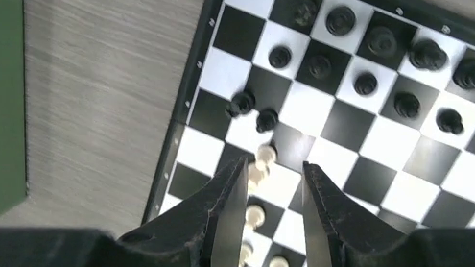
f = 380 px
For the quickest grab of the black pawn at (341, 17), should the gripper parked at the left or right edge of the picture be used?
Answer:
right
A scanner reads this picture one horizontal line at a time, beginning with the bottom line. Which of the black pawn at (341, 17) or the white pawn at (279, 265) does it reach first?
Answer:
the white pawn
